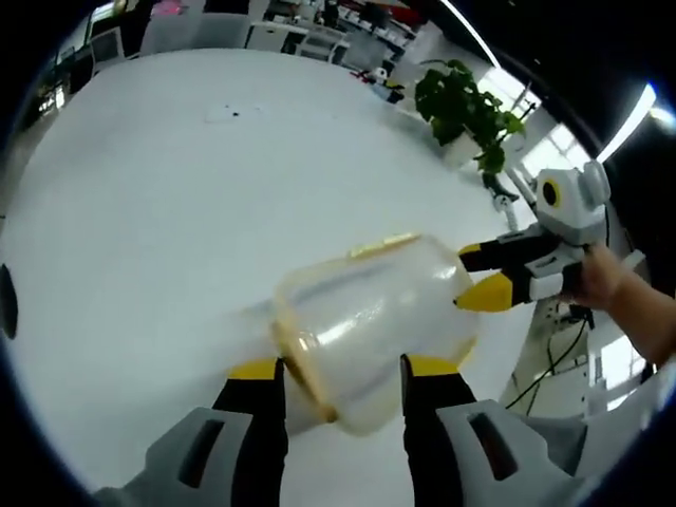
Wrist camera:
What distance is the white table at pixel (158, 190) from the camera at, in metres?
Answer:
0.171m or so.
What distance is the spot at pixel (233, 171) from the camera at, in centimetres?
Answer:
Roughly 22.8cm from the viewpoint.
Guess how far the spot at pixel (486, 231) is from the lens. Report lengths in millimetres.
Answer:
Close to 471mm.
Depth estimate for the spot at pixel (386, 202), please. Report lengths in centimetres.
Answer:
The depth is 32.4cm.
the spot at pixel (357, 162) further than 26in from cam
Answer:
No.
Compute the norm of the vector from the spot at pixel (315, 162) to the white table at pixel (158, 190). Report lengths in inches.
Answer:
~8.3in
